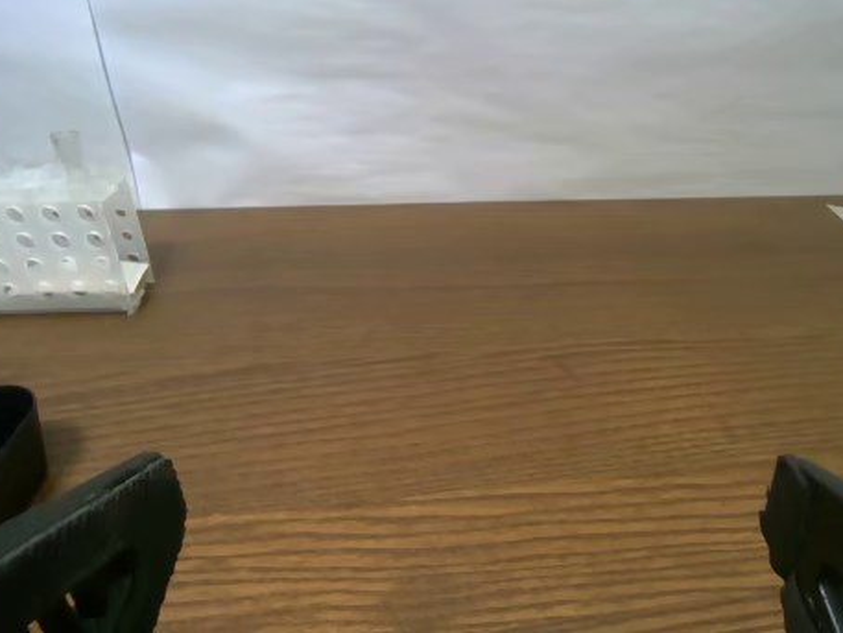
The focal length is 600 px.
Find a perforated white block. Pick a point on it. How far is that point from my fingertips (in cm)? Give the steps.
Where the fingertips would meet: at (477, 486), depth ~ 9.8 cm
Perforated white block: at (4, 244), depth ~ 40.0 cm
Ahead = object depth - fingertip depth = 40.0 - 9.8 = 30.2 cm
Right of the fingertips ~ -31.5 cm
Down from the fingertips ~ -7.1 cm
Distance = sqrt(ahead**2 + right**2 + down**2) = sqrt(30.2**2 + (-31.5)**2 + (-7.1)**2) = 44.2 cm
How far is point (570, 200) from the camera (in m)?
0.649
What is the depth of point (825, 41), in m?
0.598
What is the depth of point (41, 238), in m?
0.401
